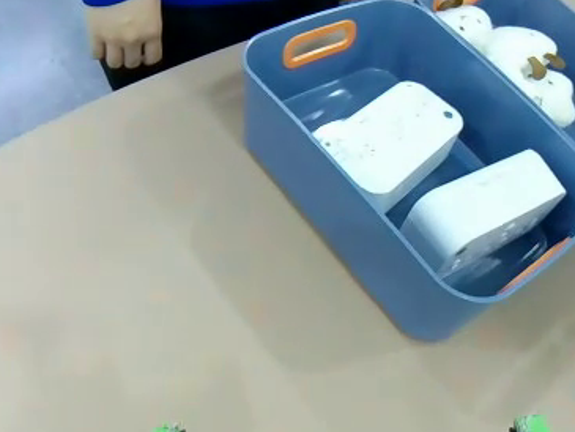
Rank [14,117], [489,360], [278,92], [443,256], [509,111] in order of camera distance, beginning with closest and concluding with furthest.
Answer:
[443,256], [489,360], [509,111], [278,92], [14,117]

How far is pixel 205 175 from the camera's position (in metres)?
0.488

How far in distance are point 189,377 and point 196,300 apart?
60 mm

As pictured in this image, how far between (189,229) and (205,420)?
154mm

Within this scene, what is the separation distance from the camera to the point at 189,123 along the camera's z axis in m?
0.517

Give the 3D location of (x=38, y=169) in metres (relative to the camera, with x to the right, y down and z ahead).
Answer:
(-0.219, -0.045, 0.471)

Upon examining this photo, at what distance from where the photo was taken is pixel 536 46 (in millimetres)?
533

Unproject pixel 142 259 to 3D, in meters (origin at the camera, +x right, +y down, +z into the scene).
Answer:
(-0.113, 0.032, 0.437)

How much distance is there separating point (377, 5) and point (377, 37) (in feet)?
0.123

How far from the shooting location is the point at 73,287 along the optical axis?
0.417 metres

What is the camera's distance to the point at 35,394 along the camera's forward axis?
36.8cm

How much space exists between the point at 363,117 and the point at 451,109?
8.7 centimetres

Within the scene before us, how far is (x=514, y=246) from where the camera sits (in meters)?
0.482

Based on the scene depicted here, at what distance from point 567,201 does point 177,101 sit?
0.367m

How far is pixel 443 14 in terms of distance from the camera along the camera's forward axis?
1.882 ft

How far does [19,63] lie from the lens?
5.638 feet

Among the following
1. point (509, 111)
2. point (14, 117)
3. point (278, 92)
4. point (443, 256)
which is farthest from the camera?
point (14, 117)

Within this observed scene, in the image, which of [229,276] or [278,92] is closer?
[229,276]

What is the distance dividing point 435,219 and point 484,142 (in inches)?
6.32

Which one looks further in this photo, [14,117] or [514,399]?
[14,117]

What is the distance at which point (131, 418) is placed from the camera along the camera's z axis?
36.8 cm

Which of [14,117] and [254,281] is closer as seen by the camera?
[254,281]

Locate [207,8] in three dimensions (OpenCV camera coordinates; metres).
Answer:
(-0.110, -0.275, 0.722)
